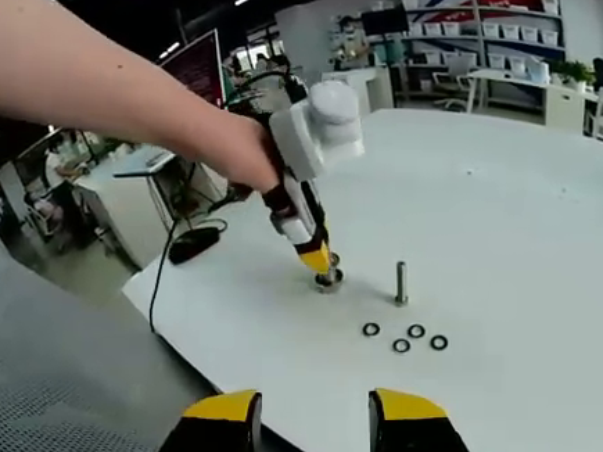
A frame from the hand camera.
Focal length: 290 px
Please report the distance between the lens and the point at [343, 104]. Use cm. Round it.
21 centimeters
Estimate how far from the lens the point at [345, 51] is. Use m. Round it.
4.26 meters
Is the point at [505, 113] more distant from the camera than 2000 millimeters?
yes
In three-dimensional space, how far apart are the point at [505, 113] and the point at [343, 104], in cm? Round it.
476 centimeters
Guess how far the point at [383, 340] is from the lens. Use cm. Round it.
28 centimeters
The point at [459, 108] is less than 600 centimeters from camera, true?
yes
